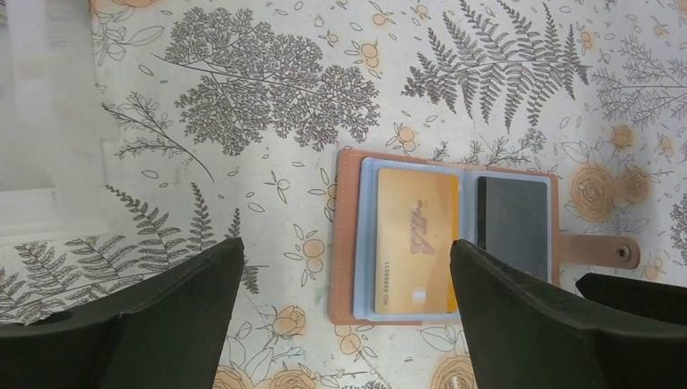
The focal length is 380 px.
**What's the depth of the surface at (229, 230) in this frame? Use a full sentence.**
The estimated depth of the surface at (229, 230) from the camera is 21.8 centimeters.

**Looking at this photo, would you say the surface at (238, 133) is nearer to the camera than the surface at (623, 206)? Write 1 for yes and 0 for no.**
1

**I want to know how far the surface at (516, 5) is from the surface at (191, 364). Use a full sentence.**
The surface at (516, 5) and the surface at (191, 364) are 31.2 centimeters apart.

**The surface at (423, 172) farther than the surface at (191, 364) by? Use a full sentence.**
The depth gap between the surface at (191, 364) and the farther surface at (423, 172) is 13.3 centimeters.

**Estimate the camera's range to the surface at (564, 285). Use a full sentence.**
From the lens, the surface at (564, 285) is about 26.4 centimeters away.

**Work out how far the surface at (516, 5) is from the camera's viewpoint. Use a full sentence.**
In camera coordinates, the surface at (516, 5) has a depth of 28.3 centimeters.

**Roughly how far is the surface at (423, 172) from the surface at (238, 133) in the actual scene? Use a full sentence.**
A string stretched from the surface at (423, 172) to the surface at (238, 133) would measure 11.4 centimeters.

